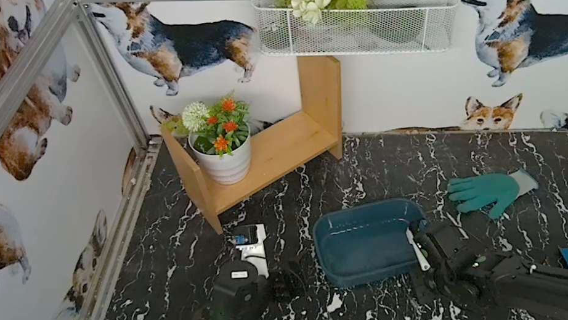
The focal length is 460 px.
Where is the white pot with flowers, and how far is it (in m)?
(219, 132), 0.944 m
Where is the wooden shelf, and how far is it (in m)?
(285, 143), 1.162 m
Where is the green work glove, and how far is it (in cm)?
(499, 192), 110.1 cm
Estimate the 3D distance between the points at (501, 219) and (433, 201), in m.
0.160
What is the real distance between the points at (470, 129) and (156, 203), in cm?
84.6
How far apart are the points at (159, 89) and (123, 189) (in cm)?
27.4
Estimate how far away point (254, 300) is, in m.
0.696
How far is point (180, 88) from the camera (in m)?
1.156
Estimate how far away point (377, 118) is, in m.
1.257
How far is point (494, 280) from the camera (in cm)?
63.2
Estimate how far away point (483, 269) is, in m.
0.672
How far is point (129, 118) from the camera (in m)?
1.176
